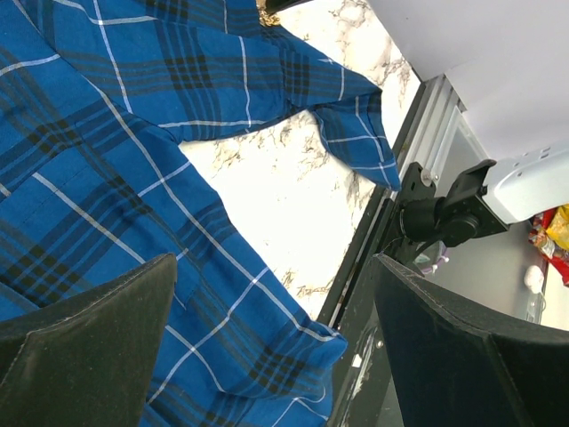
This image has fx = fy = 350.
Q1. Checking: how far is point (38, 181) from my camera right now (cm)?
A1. About 25 cm from the camera.

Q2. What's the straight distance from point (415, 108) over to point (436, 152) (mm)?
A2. Straight line: 86 mm.

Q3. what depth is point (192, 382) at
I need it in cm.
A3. It's about 30 cm away.

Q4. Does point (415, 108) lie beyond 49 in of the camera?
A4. no

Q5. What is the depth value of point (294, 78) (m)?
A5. About 0.38 m from the camera.

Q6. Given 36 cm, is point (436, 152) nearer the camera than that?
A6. no

